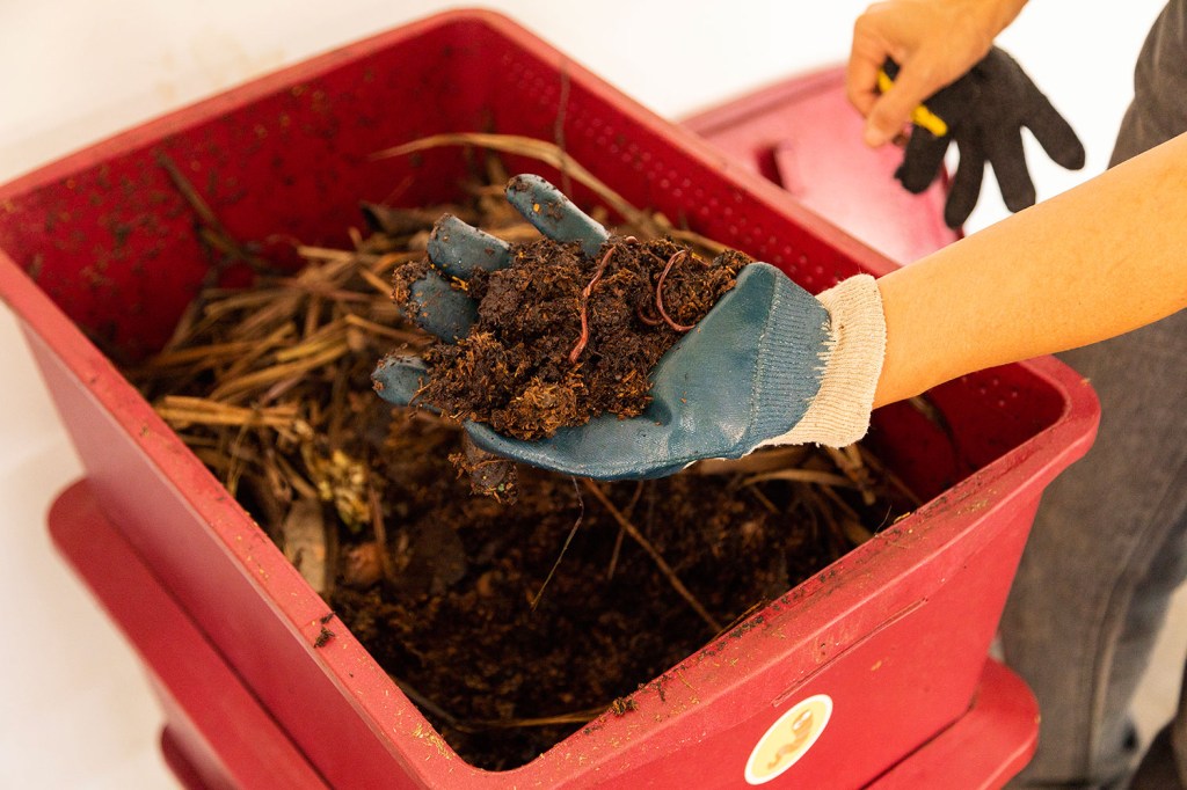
How far is the blue gardening glove near <697, 379> away from the black work glove near <987, 137>? Measure in cm. Reply in plain English.
Answer:
Roughly 28.5 cm.
What distance is there between the white knit glove cuff near <845, 366> and the surface at <260, 357>? Measure in cm. Reply in plain English.
Answer:
I get 39.0 cm.
Which has the larger depth value, the black work glove near <987, 137> or the blue gardening glove near <697, 379>? Reply in plain English.
Answer:
The farther one is the black work glove.
Tell me: the surface at <494, 311> or the surface at <260, 357>, which is nearer the camera? Reply in plain English.
Answer:
The surface at <494, 311> is closest.
Depth-wise, the white knit glove cuff or the surface at <183, 351>: which comes first? Reply in plain English.
Answer:
Pretty sure it's the white knit glove cuff.
How much is the distance from the surface at <649, 450> to the surface at <183, 351>? Measure in cm. Reply in plain English.
Answer:
Best guess: 38.1 cm.
